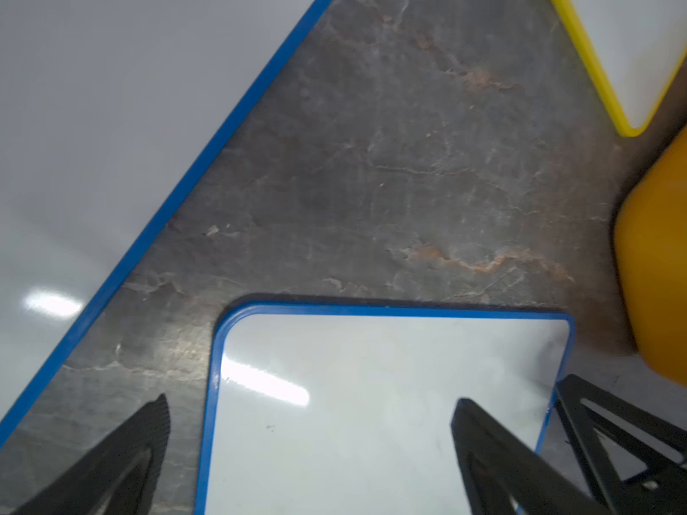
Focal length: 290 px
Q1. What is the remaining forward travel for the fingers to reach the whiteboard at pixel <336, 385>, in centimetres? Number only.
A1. 6

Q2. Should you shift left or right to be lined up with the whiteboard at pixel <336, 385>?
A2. right

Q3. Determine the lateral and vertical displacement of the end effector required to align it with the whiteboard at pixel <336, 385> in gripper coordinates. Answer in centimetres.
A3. right 2 / down 6

